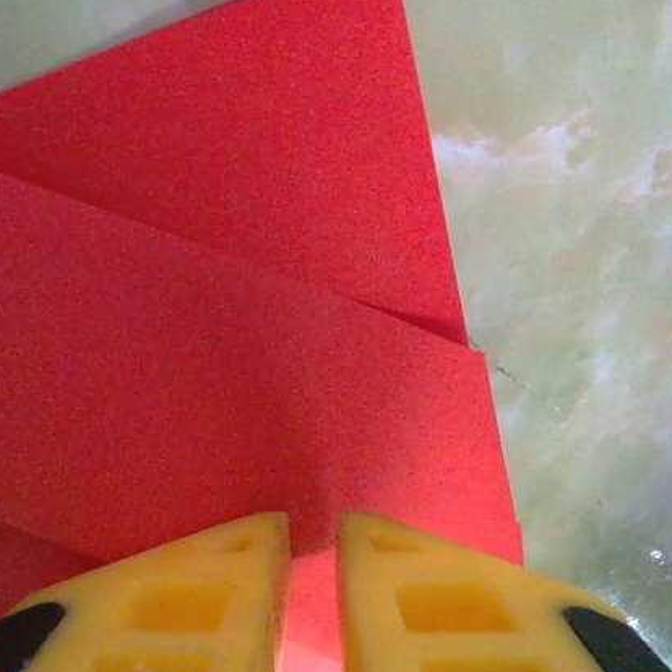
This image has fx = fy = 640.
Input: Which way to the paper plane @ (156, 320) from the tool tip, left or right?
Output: Left
